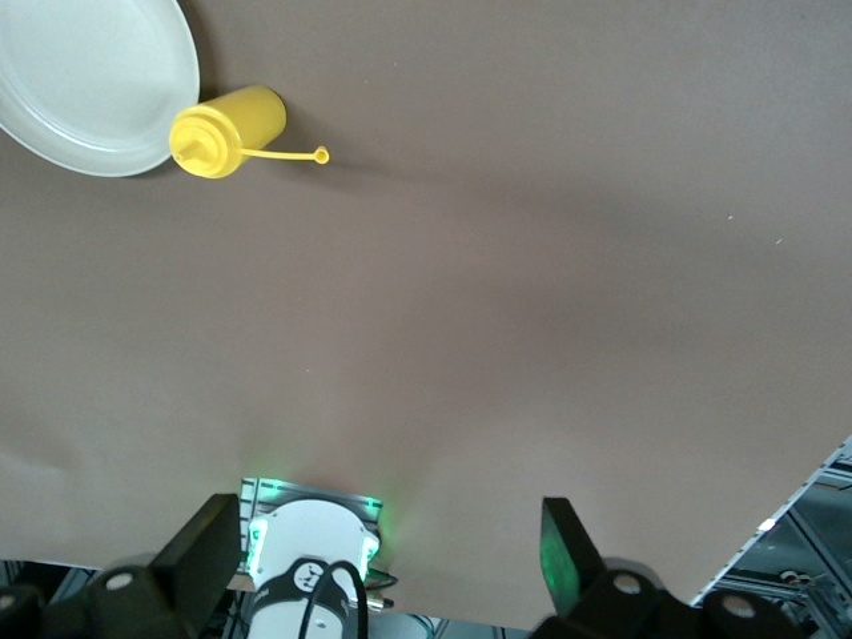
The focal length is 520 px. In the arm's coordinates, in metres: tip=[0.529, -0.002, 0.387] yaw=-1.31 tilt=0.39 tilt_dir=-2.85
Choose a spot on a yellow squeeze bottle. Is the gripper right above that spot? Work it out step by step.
Yellow squeeze bottle: pixel (222, 132)
Where the gripper would land: (406, 189)
Gap right in the image ≈ -0.116 m
Gap up in the image ≈ 0.078 m
Image right, in the arm's axes = (cos(yaw), sin(yaw)) = (cos(-1.31), sin(-1.31)) = (0.258, -0.966)
Image up, in the arm's axes = (-sin(yaw), cos(yaw)) = (0.966, 0.258)
Move = gap right · image right + gap up · image up = -0.116 · (0.258, -0.966) + 0.078 · (0.966, 0.258) = (0.045, 0.132) m
Target = tip + move = (0.529, -0.002) + (0.045, 0.132) = (0.574, 0.130) m
Length of the move = √(0.045² + 0.132²) = 0.139 m
Lined up (within 0.02 m)? 0.139 ≥ 0.02, so no
